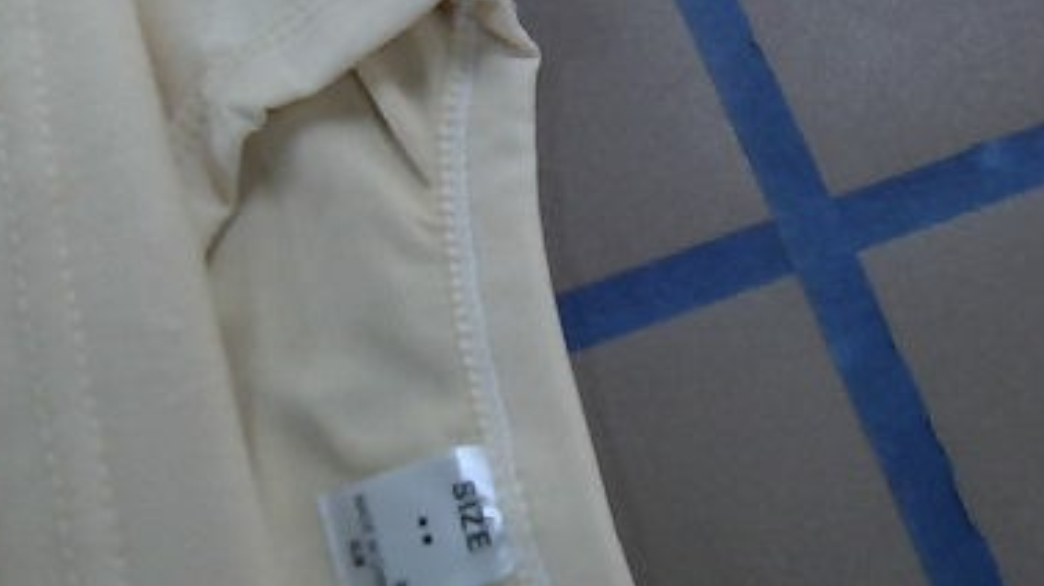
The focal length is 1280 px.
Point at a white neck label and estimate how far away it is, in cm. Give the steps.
Pixel: (418, 554)
Edge pixels: (333, 560), (500, 511)
Size in pixels = √((500 - 333)² + (560 - 511)²) = 174 px
True size ≈ 2.6 cm
Distance = focal length × true size / size in pixels = 1280 × 2.6 / 174 = 19.1 cm
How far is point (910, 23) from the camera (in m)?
0.213
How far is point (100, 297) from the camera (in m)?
0.185
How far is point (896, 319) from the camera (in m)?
0.193
